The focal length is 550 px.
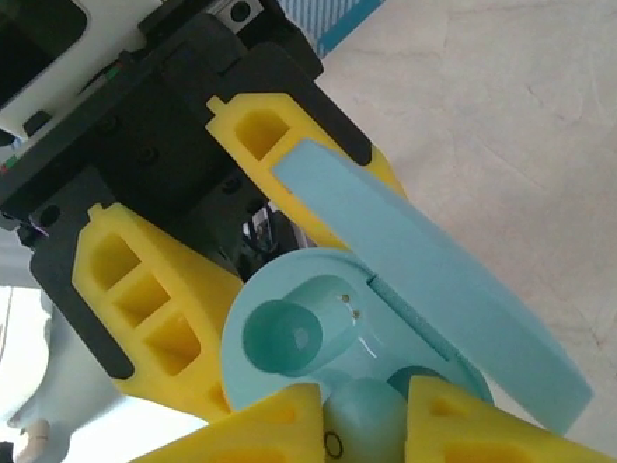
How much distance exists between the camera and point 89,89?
0.142 m

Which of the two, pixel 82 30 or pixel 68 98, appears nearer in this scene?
pixel 82 30

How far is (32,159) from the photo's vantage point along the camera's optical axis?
0.138 metres

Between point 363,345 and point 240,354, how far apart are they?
25 millimetres

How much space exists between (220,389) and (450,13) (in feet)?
1.578

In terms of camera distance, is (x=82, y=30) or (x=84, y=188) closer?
(x=82, y=30)

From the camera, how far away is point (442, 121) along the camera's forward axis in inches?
18.13

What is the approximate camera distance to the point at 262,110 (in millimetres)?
125

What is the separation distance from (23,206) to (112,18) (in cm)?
5.2

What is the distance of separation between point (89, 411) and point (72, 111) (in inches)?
24.02

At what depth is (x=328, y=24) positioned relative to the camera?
653mm

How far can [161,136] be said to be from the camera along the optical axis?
0.149 metres

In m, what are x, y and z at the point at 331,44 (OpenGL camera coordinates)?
(0.029, 0.232, -0.673)

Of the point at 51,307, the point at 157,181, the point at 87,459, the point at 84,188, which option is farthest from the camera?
the point at 51,307

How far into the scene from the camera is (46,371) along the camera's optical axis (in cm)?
77.7

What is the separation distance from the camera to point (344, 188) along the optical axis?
0.253ft

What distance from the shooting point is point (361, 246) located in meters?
0.072

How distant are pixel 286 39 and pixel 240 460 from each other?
0.119m

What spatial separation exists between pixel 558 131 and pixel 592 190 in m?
0.056

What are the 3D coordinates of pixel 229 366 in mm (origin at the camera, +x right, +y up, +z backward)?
(-15, -27, -111)

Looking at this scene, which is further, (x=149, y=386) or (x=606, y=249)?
(x=606, y=249)

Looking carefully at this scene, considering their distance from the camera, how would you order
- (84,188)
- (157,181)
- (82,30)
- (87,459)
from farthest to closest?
(87,459), (157,181), (84,188), (82,30)

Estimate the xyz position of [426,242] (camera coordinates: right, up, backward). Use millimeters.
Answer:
(15, -1, -69)
